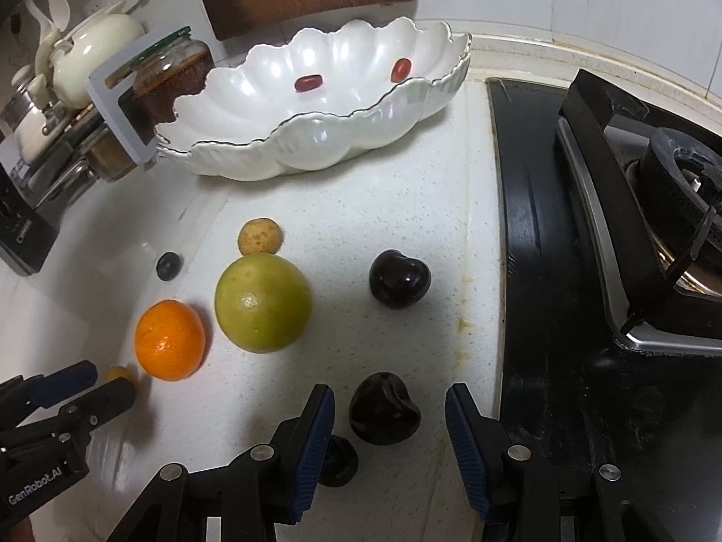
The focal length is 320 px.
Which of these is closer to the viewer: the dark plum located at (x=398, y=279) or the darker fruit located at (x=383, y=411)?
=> the darker fruit
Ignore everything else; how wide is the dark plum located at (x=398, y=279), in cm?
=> 3 centimeters
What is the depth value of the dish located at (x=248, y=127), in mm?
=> 270 millimeters
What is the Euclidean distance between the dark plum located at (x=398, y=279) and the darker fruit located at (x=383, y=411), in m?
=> 0.06 meters
